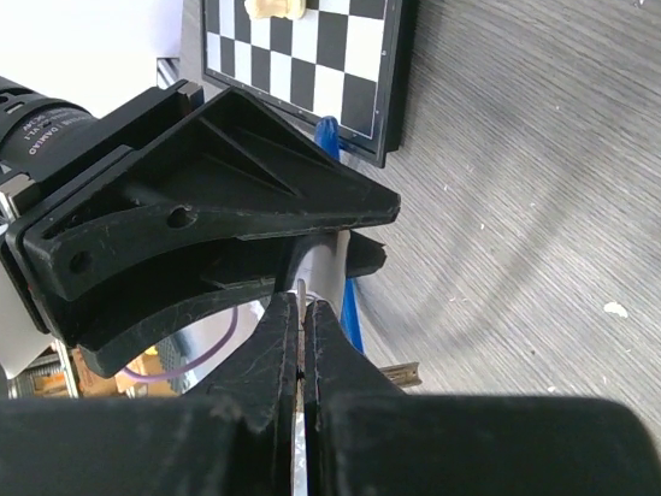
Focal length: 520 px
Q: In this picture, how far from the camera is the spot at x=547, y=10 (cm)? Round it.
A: Approximately 24 centimeters.
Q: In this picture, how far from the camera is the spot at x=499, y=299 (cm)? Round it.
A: Approximately 30 centimeters.
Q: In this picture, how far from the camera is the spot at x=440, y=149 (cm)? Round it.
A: Approximately 32 centimeters.
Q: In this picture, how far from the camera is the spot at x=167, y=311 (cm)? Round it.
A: Approximately 19 centimeters.
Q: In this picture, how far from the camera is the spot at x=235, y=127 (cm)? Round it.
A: Approximately 20 centimeters.
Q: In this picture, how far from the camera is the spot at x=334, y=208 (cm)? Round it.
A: Approximately 19 centimeters.
